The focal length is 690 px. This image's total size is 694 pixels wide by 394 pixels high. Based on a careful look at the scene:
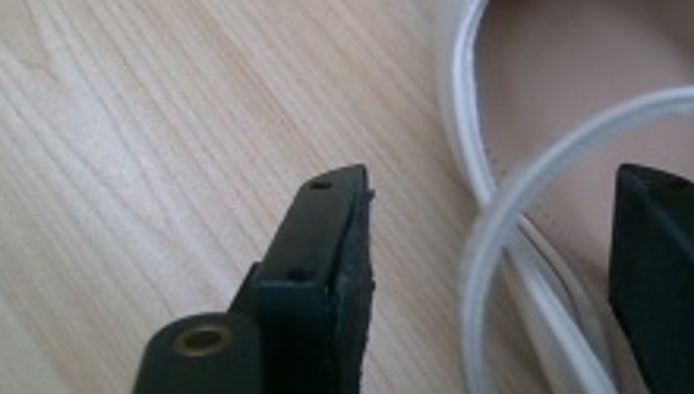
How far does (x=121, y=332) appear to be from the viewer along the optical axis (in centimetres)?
16.0

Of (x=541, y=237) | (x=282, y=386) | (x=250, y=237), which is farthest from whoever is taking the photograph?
(x=250, y=237)

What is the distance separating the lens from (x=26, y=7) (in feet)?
0.573

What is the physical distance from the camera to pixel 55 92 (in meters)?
0.171

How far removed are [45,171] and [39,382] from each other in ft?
0.156

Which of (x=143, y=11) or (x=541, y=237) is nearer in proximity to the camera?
(x=541, y=237)

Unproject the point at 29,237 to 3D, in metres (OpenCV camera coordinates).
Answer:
(-0.072, 0.009, 0.167)

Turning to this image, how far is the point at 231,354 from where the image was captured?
0.068 metres

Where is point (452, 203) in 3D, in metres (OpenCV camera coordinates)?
(0.023, 0.001, 0.149)

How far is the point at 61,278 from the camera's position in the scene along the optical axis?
0.165 meters

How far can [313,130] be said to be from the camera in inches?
6.18

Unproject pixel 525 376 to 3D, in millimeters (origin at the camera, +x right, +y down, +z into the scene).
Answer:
(37, 38, 141)

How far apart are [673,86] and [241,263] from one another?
10.1 cm

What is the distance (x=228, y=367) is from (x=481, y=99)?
0.329 ft

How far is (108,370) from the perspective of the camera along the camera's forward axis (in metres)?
0.160

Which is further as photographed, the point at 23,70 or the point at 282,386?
the point at 23,70

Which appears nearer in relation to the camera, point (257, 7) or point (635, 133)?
point (635, 133)

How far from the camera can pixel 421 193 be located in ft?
0.493

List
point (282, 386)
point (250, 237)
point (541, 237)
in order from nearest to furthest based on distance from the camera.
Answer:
point (282, 386)
point (541, 237)
point (250, 237)

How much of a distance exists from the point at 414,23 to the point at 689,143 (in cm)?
6.5

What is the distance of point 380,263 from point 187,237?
0.144 feet

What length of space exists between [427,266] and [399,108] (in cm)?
3.6

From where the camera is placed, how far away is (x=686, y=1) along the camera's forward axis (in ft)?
0.467
